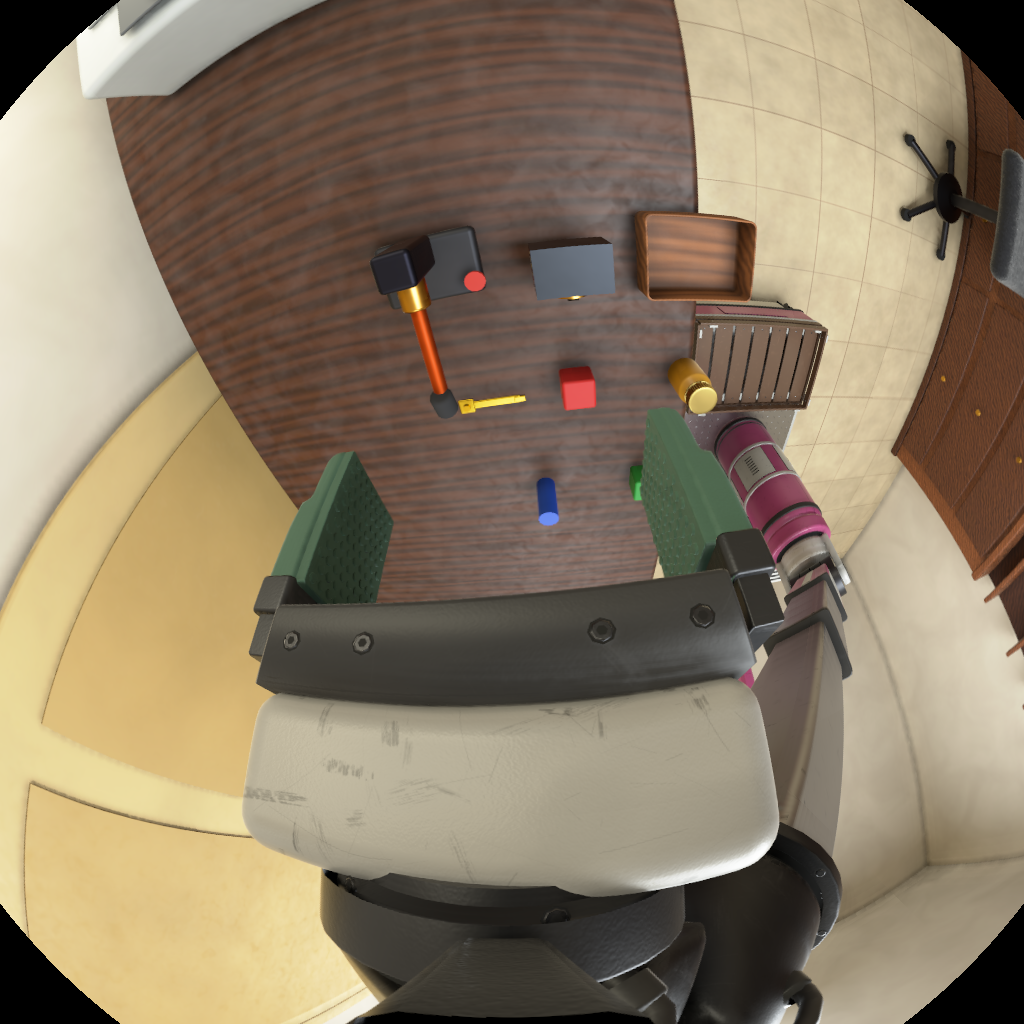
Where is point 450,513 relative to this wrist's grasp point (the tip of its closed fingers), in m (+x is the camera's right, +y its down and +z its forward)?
(-0.127, 0.017, 0.682)

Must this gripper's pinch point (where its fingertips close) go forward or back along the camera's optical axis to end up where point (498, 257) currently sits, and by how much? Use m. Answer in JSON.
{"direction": "forward", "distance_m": 0.308}

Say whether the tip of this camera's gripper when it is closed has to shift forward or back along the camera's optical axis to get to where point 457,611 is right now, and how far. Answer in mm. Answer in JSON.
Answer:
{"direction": "back", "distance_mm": 63}

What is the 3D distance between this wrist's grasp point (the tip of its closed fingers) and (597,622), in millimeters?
78

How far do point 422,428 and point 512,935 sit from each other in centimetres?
67.1

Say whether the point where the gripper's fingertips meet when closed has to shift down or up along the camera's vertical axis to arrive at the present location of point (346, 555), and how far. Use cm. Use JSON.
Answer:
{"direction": "down", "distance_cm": 2.7}

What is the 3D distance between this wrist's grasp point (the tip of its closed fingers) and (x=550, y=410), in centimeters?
52.3

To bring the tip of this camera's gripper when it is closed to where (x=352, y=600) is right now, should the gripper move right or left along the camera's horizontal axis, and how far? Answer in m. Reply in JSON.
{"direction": "left", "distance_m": 0.046}

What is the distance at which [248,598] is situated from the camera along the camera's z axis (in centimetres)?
74.1

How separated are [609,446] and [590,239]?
380mm

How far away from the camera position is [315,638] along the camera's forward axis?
68 mm

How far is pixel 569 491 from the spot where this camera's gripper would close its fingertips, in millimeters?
647

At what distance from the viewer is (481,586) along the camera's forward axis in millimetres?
1032

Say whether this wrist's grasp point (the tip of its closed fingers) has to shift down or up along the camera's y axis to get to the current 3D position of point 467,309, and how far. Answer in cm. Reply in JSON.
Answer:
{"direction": "up", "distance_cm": 27.1}

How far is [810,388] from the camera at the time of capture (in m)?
1.046

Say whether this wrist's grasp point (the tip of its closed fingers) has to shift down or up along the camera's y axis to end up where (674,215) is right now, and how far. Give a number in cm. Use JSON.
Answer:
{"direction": "up", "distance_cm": 34.3}

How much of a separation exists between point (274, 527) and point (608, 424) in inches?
32.86

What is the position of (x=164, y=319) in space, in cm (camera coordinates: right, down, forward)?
(-76.1, -42.2, 53.2)

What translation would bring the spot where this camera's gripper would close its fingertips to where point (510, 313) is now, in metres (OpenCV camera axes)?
(0.001, -0.267, 0.370)

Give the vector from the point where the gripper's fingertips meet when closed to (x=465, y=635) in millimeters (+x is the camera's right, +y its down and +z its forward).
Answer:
(-5, 35, -66)
